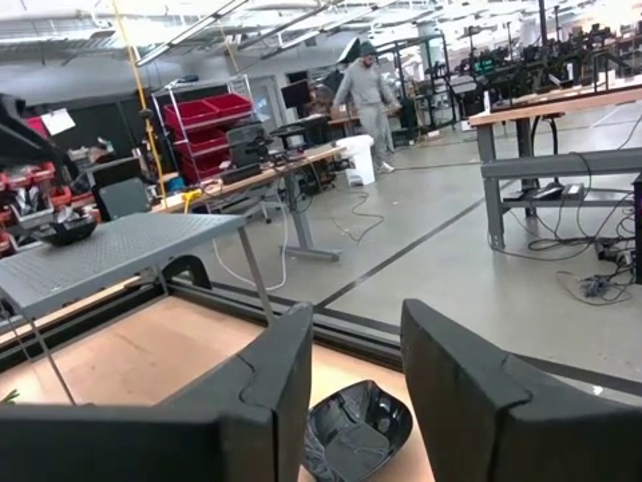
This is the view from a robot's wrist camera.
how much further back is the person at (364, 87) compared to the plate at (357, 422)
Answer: 4.48 m
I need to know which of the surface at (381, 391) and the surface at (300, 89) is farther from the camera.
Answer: the surface at (300, 89)
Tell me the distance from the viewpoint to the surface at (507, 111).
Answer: 2.12 m
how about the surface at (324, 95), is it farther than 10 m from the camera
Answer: nope
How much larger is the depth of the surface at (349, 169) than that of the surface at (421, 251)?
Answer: 1.73 m
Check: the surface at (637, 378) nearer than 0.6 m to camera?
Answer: nope
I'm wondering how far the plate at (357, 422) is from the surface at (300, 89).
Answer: 4.91 m
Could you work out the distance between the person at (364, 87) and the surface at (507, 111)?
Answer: 2.92 m
